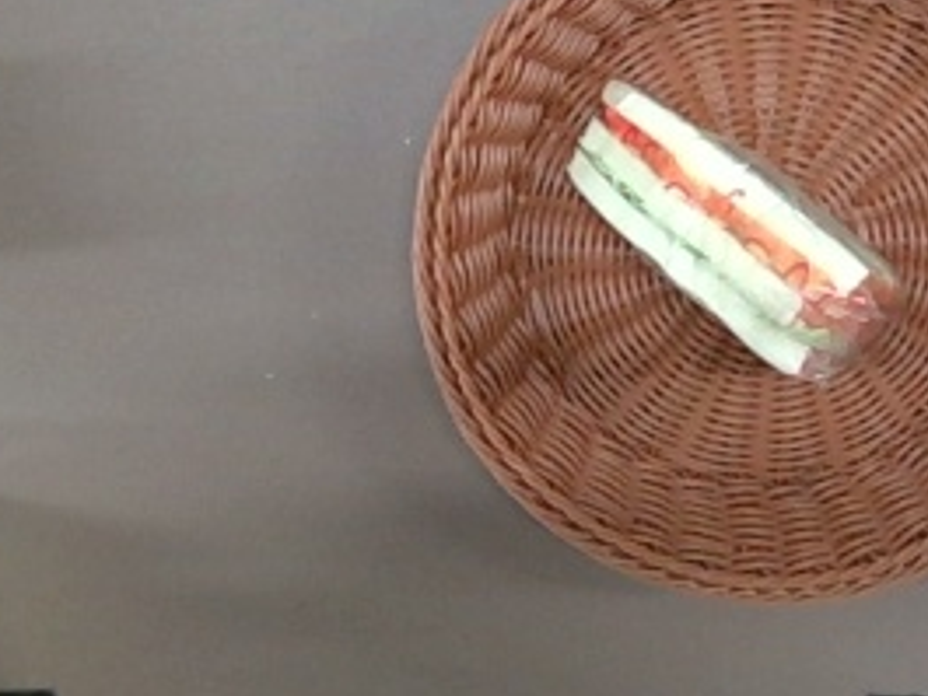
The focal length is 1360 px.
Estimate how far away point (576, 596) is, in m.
0.629
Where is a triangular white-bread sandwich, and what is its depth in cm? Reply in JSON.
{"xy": [737, 222], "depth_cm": 49.6}
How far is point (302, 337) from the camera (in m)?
0.615
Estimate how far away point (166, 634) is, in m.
0.643
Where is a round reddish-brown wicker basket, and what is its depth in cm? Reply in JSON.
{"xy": [527, 386], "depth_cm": 58.7}
